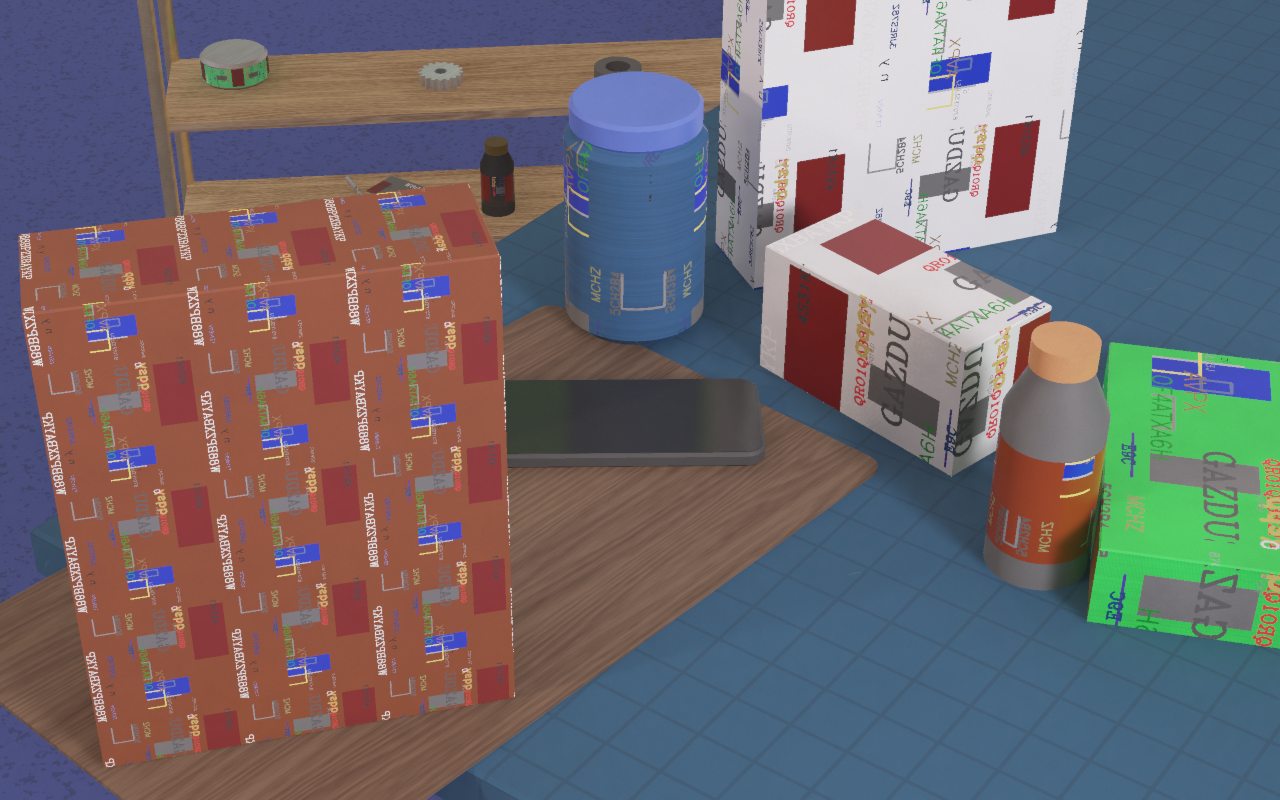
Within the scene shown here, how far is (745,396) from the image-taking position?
105.5 centimetres

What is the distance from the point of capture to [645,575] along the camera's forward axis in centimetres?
94.7

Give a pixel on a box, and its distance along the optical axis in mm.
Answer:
(277, 464), 781 mm

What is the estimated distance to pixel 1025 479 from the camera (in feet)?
3.001

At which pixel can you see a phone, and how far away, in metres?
[633,423], 1.034 metres

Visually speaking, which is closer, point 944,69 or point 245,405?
point 245,405

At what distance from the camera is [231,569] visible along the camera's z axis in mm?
802

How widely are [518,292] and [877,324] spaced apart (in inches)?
9.24

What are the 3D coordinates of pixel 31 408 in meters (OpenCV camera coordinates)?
(-0.780, 0.011, 2.662)

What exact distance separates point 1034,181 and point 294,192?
1711mm

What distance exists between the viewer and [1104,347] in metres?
1.117

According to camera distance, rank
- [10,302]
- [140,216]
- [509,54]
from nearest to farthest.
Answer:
[509,54], [10,302], [140,216]

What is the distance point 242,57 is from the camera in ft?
8.538

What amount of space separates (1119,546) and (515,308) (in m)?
0.385

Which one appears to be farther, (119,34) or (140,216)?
(119,34)

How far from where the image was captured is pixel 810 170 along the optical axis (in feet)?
3.718

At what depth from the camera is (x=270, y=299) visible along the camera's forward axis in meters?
0.742

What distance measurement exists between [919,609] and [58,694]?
1.234 feet

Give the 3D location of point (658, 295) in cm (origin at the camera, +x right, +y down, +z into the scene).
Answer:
(1.0, -5.5, 108.9)
